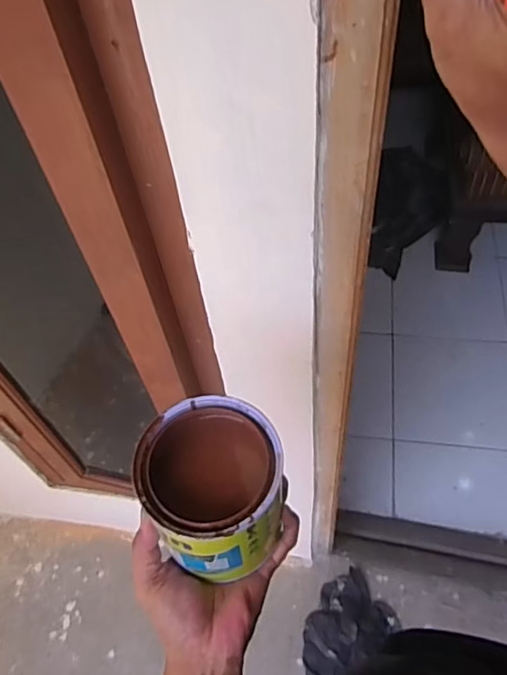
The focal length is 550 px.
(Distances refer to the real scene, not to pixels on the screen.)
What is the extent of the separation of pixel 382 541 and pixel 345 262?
3.693 feet

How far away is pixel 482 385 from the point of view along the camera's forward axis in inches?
66.54

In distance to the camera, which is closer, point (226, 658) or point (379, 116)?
point (379, 116)

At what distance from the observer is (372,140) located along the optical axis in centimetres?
40.2

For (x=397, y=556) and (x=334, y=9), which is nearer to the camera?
(x=334, y=9)

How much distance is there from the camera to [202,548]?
38.9 cm

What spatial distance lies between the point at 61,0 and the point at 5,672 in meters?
1.426

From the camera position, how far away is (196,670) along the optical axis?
42.5cm

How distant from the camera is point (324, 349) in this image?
632mm

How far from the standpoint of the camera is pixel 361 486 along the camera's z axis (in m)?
1.581

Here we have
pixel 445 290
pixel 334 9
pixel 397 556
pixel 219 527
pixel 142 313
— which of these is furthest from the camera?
pixel 445 290

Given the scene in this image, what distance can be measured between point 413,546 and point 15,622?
981 mm

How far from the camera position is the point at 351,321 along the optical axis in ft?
1.930

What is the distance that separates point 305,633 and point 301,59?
4.100 ft

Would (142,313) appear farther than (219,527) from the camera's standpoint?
Yes

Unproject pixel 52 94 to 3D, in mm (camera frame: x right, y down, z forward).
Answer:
(-139, -170, 377)

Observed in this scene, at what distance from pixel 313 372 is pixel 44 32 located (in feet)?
1.490

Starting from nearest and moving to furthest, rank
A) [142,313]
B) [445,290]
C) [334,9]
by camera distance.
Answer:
[334,9], [142,313], [445,290]

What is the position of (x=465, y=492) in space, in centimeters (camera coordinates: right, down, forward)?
(58.9, 42.6, 154.8)

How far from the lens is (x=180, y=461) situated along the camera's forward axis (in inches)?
18.17

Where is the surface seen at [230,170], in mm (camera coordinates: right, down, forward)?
(-18, -135, 436)

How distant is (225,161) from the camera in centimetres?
43.0

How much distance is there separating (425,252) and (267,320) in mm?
1564
